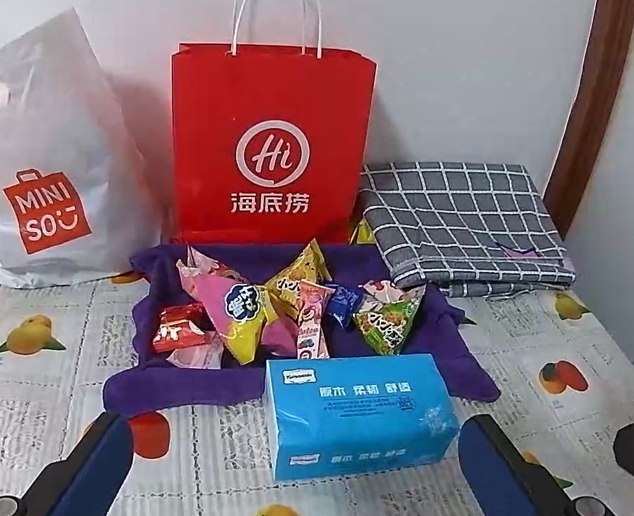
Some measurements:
The blue tissue pack @ (359,415) lies at a distance from the white Miniso plastic bag @ (37,163) of about 39.8 cm.
The red Hi paper bag @ (272,141) lies at a distance from the purple cloth @ (163,387) of about 28.8 cm.
The folded grey checked cloth @ (464,226) lies at a distance from the point at (284,29) of about 37.7 cm.
